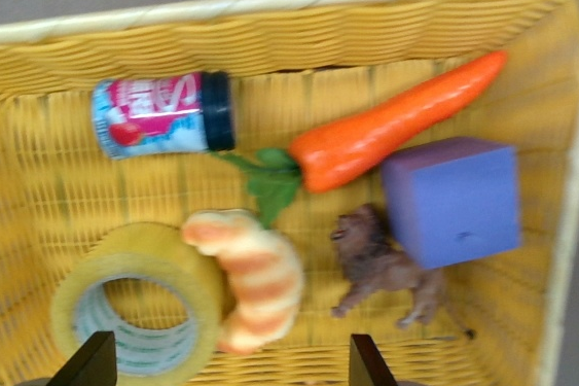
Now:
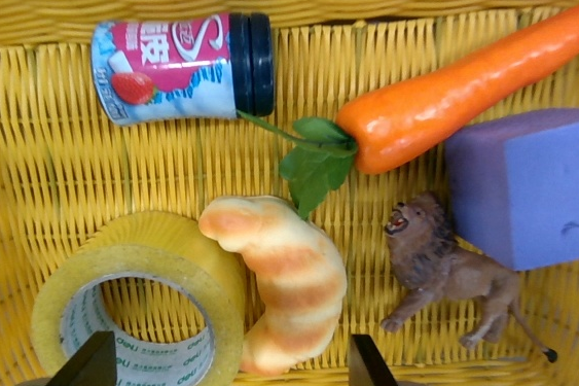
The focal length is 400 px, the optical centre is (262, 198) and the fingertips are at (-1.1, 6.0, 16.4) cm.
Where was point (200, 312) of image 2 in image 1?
[184, 304]
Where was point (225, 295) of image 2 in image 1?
[204, 291]
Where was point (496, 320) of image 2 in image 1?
[425, 307]
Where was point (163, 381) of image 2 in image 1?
[156, 359]
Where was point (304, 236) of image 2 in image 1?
[266, 242]
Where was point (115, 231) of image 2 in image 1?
[114, 240]
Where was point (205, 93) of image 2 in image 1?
[181, 136]
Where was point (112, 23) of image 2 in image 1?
[108, 83]
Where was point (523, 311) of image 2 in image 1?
[449, 299]
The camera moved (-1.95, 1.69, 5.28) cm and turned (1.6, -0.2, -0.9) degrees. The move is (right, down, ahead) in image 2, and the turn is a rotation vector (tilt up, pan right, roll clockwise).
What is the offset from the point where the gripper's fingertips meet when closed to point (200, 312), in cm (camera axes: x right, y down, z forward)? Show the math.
Match in image 1: (184, 304)
Lens distortion: small
With the camera's turn undone = (184, 304) rotated by (-1.6, 0.2, 0.9) degrees = (183, 315)
Shift in x = 183 − 200 = -17 px
Pixels from centre = 183 − 262 = -79 px
Depth = (focal length × move right − pixels from centre × move ahead) ÷ shift = (400 × (-1.95) − (-79) × 5.28) ÷ (-17) = (-780 − (-417.12)) ÷ (-17) = -362.88 ÷ (-17) = 21.3 cm
Right of the camera = (x − centre x) × depth ÷ focal length = (200 − 262) × 21.3 ÷ 400 = -3.3 cm
Down from the camera = (y − centre y) × depth ÷ focal length = (312 − 198) × 21.3 ÷ 400 = 6.1 cm
From the fingertips = (right, down, depth) − fingertips = (-3.3, 6.1, 21.3) − (-1.1, 6.0, 16.4) = (-2.2, 0.1, 4.9) cm
Between the fingers? no
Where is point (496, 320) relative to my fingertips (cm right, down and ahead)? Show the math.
Match in image 1: (425, 307)
Lens distortion: small
With the camera's turn undone = (425, 307) rotated by (-1.6, 0.2, 0.9) degrees = (426, 322)
Shift in x = 426 − 496 = -70 px
Pixels from centre = 426 − 262 = 164 px
Depth = (focal length × move right − pixels from centre × move ahead) ÷ shift = (400 × (-1.95) − 164 × 5.28) ÷ (-70) = (-780 − 865.92) ÷ (-70) = -1645.92 ÷ (-70) = 23.5 cm
Right of the camera ≈ 13.9 cm
Down from the camera ≈ 7.3 cm
From the fingertips = (right, down, depth) − fingertips = (13.9, 7.3, 23.5) − (-1.1, 6.0, 16.4) = (15.0, 1.3, 7.1) cm
Between the fingers? no
